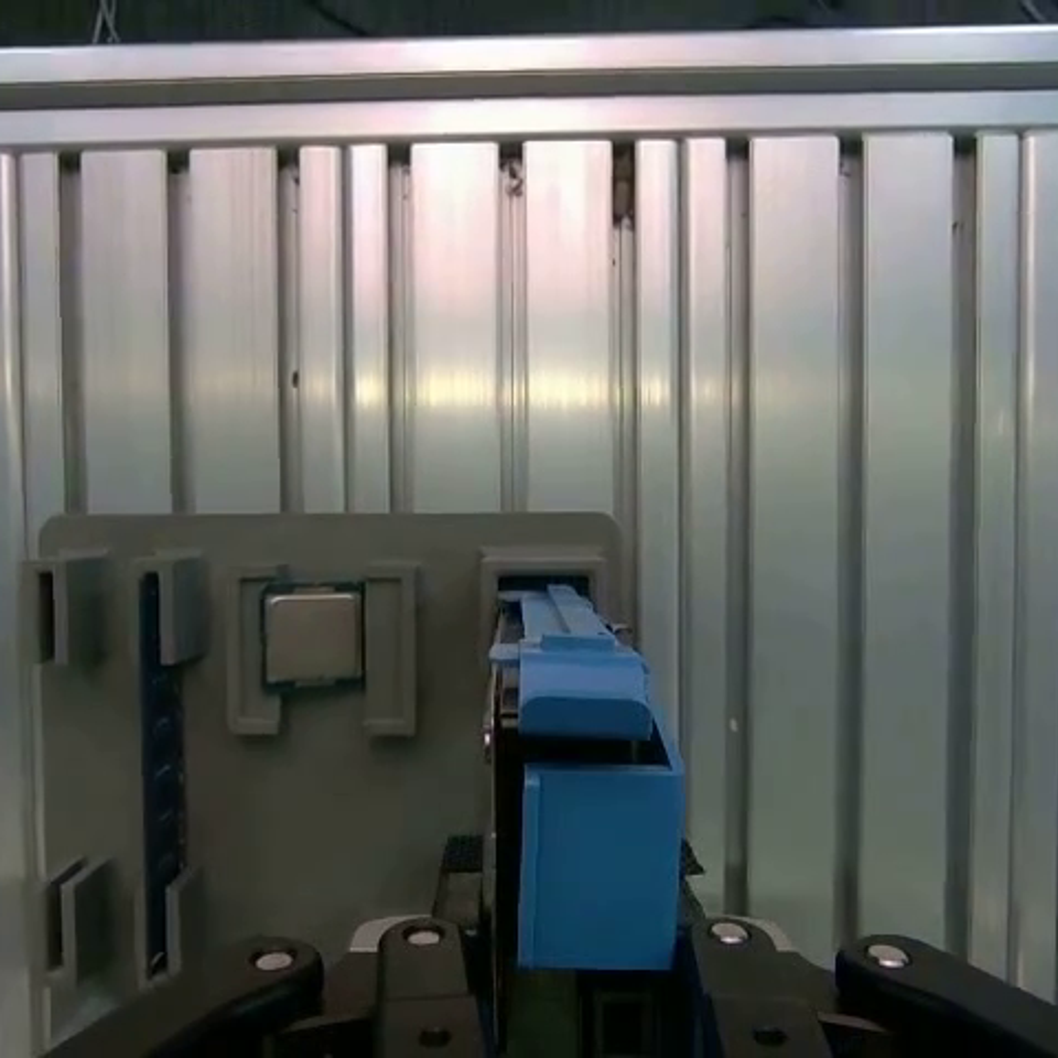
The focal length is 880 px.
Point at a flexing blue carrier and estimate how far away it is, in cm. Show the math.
Position in the image: (600, 865)
Edges: (523, 785), (681, 771)
Size in the image = sqrt((681 - 523)^2 + (785 - 771)^2) = 159 px
Physical size ≈ 2.1 cm
Distance from the camera = focal length * physical size / size in the image = 880 * 2.1 / 159 = 11.6 cm
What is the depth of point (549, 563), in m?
0.283
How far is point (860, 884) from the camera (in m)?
0.314
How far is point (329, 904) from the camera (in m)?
0.311
